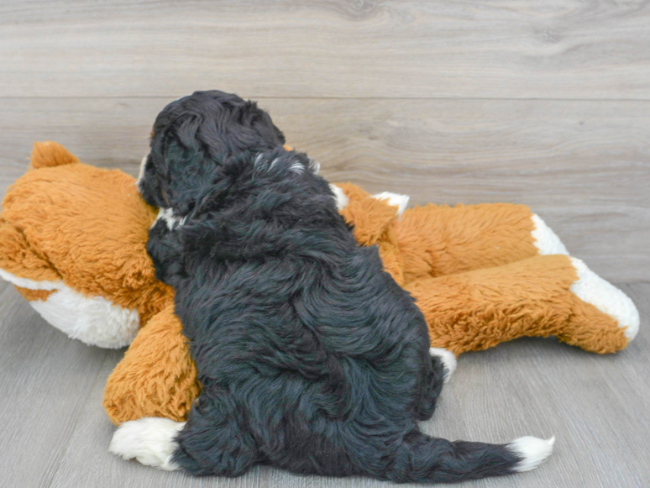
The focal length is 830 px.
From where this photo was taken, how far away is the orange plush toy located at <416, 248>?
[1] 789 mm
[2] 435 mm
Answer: [1] 789 mm
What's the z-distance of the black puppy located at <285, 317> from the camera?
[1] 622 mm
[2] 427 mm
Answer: [1] 622 mm
